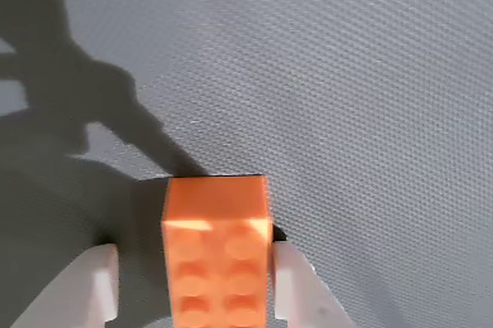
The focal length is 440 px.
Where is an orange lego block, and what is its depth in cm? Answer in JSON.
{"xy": [217, 220], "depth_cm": 9.1}
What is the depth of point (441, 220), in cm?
10.9
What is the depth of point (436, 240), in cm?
11.1
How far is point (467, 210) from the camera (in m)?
0.108
